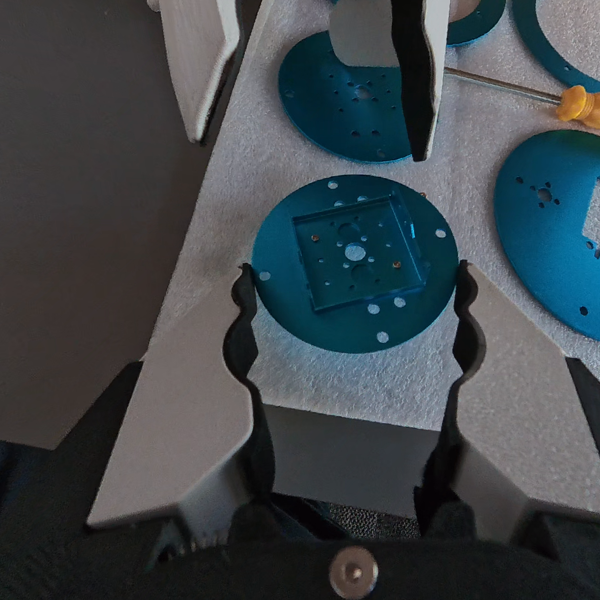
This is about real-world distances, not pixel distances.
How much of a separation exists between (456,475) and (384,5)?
0.576 feet

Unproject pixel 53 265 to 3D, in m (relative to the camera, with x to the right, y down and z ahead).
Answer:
(-0.086, -0.013, 0.159)

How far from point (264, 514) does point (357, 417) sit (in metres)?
0.090

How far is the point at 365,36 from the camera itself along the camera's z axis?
171 millimetres

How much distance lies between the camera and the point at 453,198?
0.179m

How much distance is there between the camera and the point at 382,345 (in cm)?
13.5

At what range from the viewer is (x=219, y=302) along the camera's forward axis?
0.371 ft

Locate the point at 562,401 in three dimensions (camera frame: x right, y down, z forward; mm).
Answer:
(53, 20, 71)

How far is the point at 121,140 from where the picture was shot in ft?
0.582

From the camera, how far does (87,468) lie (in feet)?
0.241

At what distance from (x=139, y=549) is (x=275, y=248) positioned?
111 millimetres

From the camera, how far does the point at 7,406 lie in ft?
0.472

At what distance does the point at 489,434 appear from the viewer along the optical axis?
0.222 ft

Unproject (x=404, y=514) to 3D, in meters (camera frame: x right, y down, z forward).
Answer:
(0.039, 0.078, 0.139)

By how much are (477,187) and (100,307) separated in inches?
6.71

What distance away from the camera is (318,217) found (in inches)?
6.26
